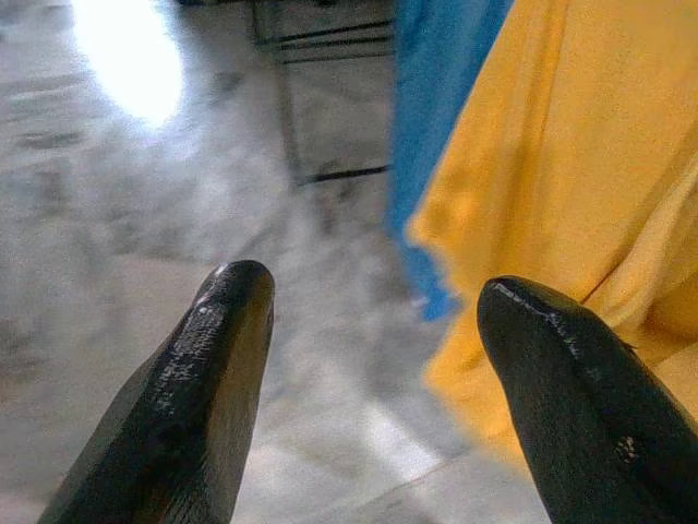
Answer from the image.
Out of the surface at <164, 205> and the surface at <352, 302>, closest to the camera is the surface at <352, 302>.
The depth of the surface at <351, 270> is 94.6 centimetres.
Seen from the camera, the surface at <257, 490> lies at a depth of 69.5 centimetres.
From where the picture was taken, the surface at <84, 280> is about 92.8 centimetres away.
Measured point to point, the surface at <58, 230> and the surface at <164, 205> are 23.5 centimetres apart.
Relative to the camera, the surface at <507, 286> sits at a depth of 9.0 centimetres.
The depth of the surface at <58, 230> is 100.5 centimetres.
